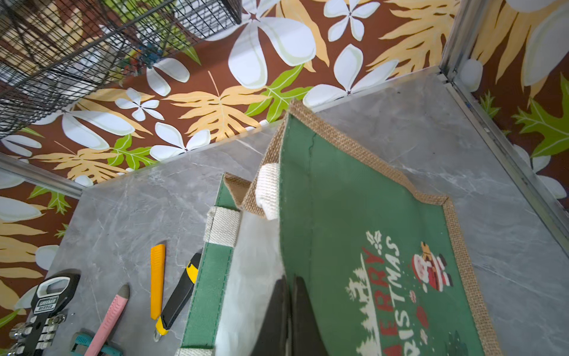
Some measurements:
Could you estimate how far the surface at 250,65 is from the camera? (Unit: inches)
16.9 inches

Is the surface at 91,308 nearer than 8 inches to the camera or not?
no

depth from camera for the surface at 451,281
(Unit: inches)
9.0 inches

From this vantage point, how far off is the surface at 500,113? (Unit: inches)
15.0 inches

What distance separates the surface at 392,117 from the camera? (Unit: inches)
16.7 inches

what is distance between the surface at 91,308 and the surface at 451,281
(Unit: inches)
28.3 inches

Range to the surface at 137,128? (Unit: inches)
21.5 inches

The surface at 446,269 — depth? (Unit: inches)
9.2 inches

